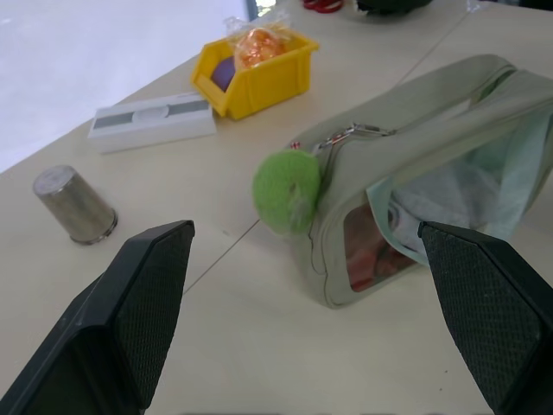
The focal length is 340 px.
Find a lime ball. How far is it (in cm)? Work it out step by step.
Pixel: (289, 192)
Opposite edges: (280, 234), (290, 148)
Size in the image = √((290 - 280)² + (234 - 148)²) = 87 px
True size ≈ 5.8 cm
Depth = focal length · true size / size in the image = 340 · 5.8 / 87 = 22.7 cm
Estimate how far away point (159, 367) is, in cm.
7.5
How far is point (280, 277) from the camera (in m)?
0.343
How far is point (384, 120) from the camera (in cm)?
25.8
